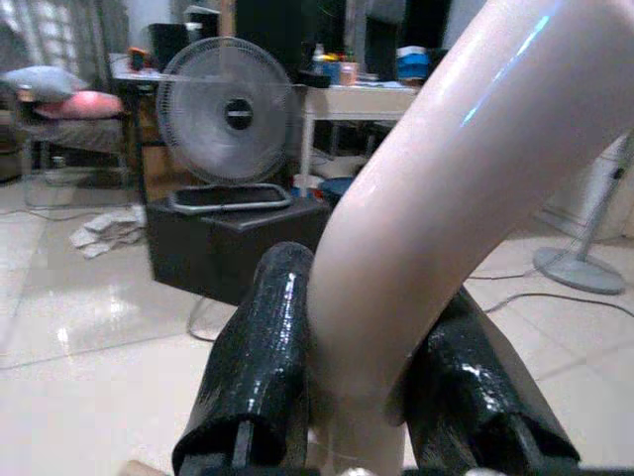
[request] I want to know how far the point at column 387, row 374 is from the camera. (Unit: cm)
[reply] 6.3 centimetres from the camera.
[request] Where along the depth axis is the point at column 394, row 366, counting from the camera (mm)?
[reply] Approximately 62 millimetres.
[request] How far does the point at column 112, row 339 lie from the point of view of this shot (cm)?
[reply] Roughly 110.2 centimetres from the viewpoint.
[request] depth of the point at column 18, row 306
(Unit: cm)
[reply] It's about 118.7 centimetres away.
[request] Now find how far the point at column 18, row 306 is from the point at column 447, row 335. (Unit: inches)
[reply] Roughly 57.6 inches.
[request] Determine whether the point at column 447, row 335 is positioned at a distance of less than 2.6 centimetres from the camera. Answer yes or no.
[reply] no
